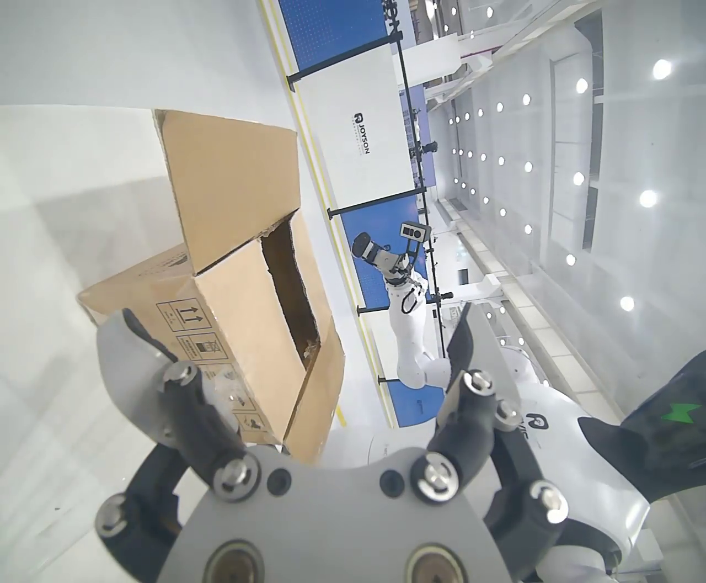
Input: Estimate depth: the spot at x=560, y=95. Report lengths in cm. Roughly is fine. Just the number.
Output: 426
Input: Which object, the spot at x=359, y=321 or the spot at x=314, y=25, has more distance to the camera?
Output: spot at x=359, y=321
Input: From where this photo was taken, how far away is the spot at x=361, y=327 in cm? Roughly is fine. Just the number.
Output: 392
Input: Is the spot at x=286, y=409 further back in the scene than the spot at x=580, y=313? Write 1 for yes and 0 for no.
Output: 0
Input: What's the as-the-crow-flies distance from the spot at x=560, y=95 to the spot at x=314, y=25 in cm? Roughly is fine. Just the number.
Output: 469
Input: Give the depth of the spot at x=269, y=163 relative to the camera. Report lengths in cm. Roughly is fine. Just the number.
Output: 33
